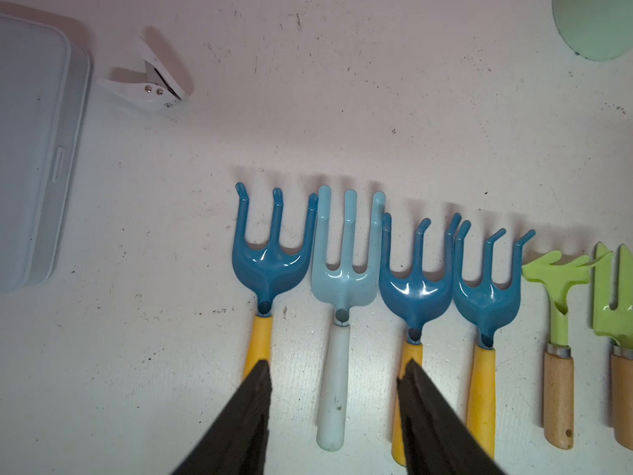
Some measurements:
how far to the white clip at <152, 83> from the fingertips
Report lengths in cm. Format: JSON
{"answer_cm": 25.9}

